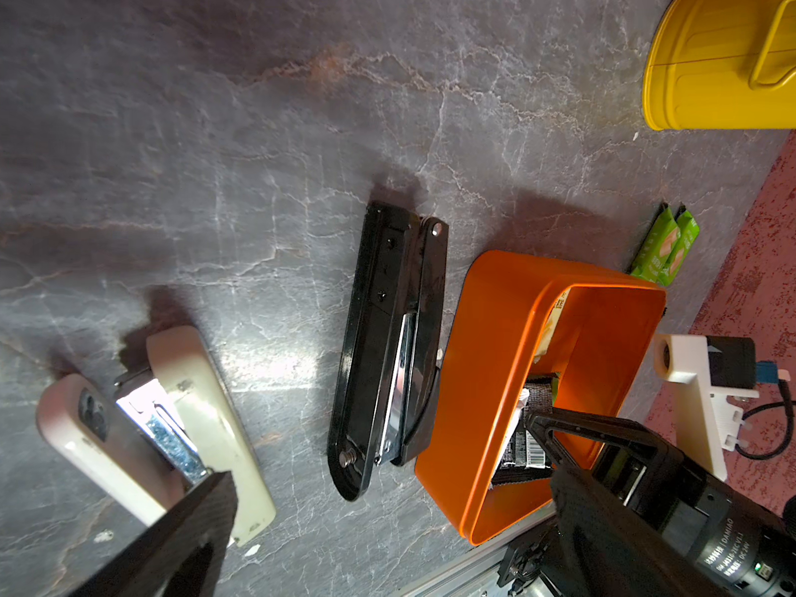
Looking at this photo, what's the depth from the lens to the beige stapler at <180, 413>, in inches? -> 4.7 in
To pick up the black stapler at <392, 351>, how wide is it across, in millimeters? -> 54 mm
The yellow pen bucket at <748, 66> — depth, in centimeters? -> 20.9 cm
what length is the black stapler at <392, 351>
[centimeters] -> 12.6 cm
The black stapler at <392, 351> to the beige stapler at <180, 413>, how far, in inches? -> 3.6 in
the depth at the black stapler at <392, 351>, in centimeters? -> 17.0 cm
